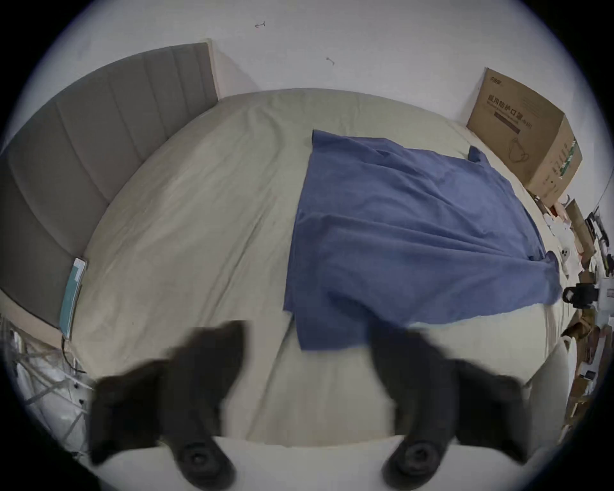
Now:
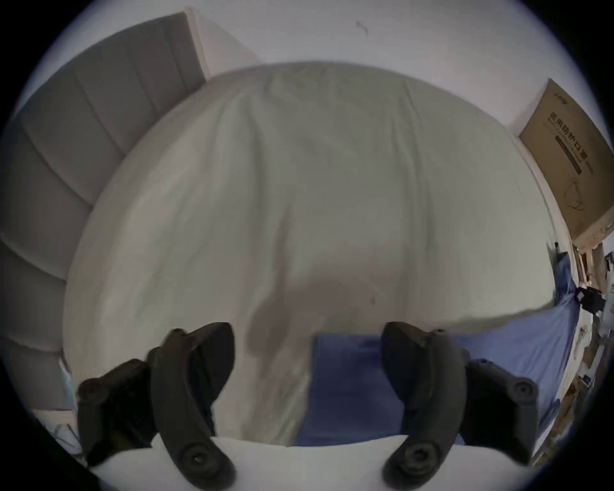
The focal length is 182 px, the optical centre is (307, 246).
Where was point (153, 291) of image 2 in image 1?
[227, 161]
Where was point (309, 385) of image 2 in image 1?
[305, 169]
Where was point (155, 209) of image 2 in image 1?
[223, 144]
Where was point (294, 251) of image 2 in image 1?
[295, 144]
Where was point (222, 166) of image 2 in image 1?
[259, 130]
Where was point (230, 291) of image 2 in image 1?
[271, 153]
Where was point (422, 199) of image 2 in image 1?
[348, 134]
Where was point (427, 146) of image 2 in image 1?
[355, 122]
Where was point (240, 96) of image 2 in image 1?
[256, 110]
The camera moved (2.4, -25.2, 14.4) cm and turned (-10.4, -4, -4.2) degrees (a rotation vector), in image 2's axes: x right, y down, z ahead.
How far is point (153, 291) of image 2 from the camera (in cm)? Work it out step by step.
Same point in image 1: (227, 161)
Lens distortion: too large to triangulate
Depth ≈ 11.8 cm
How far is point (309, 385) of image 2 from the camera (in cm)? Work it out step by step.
Same point in image 1: (305, 169)
Lens distortion: too large to triangulate
Depth ≈ 9.4 cm
